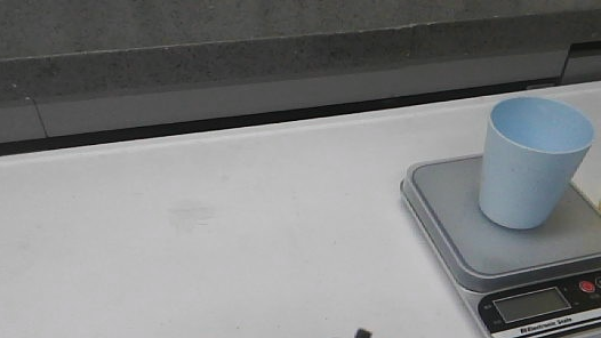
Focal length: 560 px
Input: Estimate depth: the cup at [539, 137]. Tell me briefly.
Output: From the lens, the cup at [539, 137] is about 17.4 inches away.
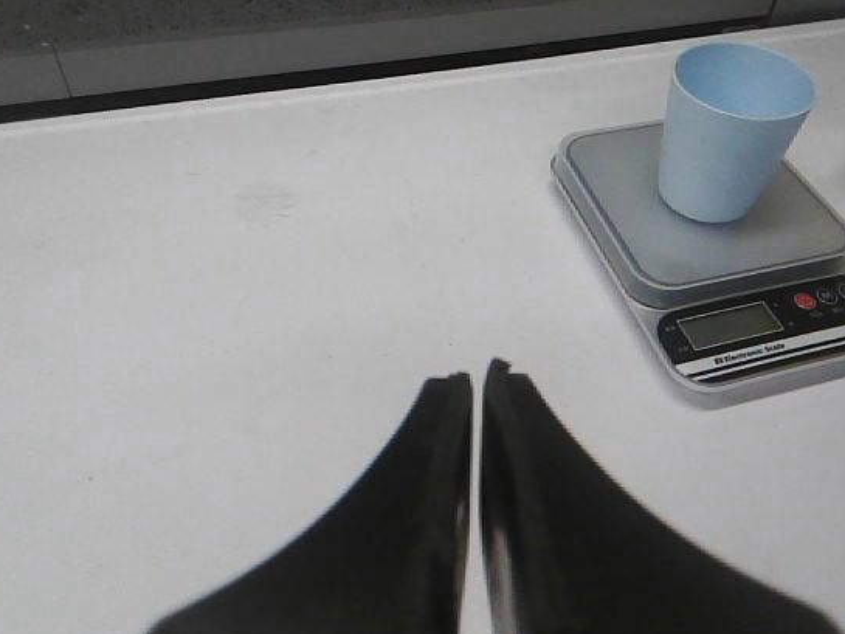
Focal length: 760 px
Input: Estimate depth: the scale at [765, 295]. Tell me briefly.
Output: From the lens, the scale at [765, 295] is about 16.9 inches away.
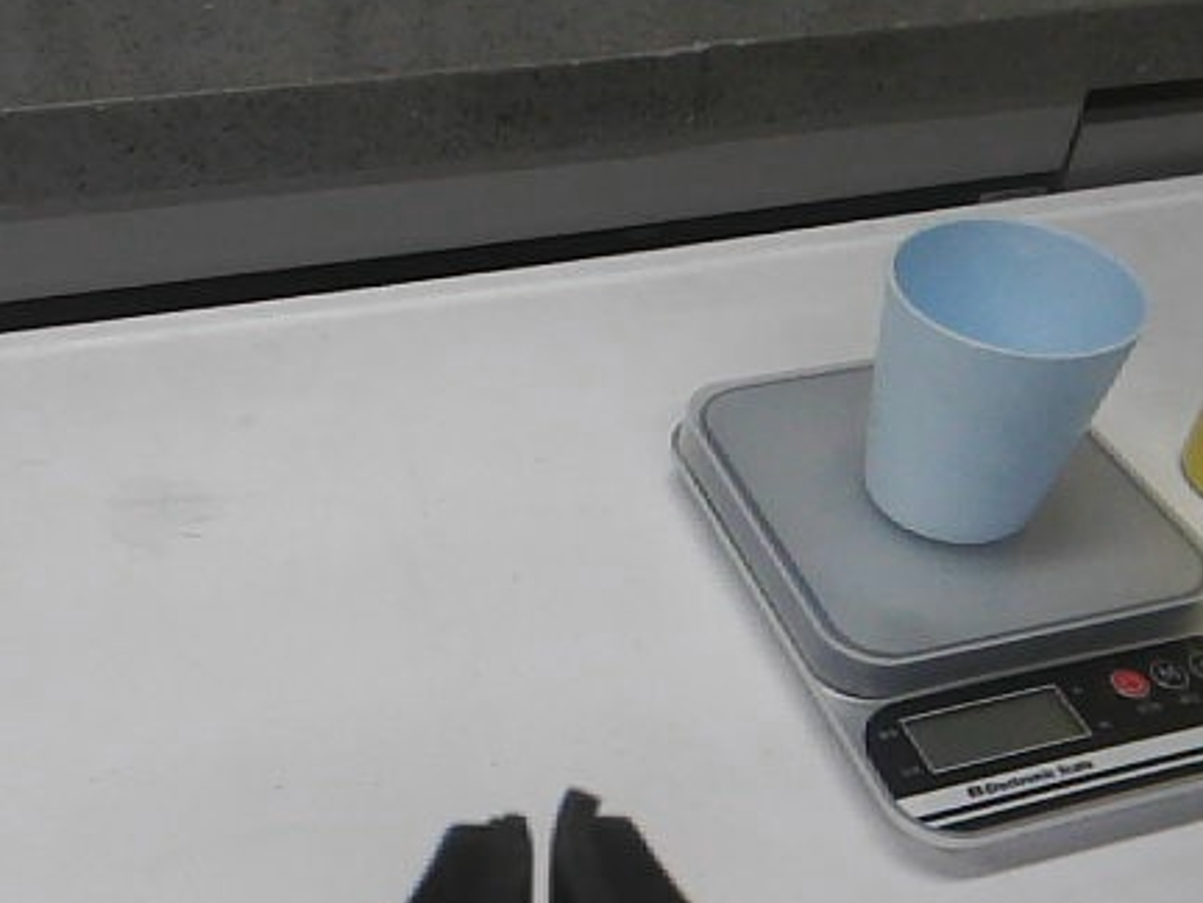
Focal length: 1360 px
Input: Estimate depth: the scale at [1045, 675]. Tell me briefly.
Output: From the lens, the scale at [1045, 675] is about 16.9 inches away.
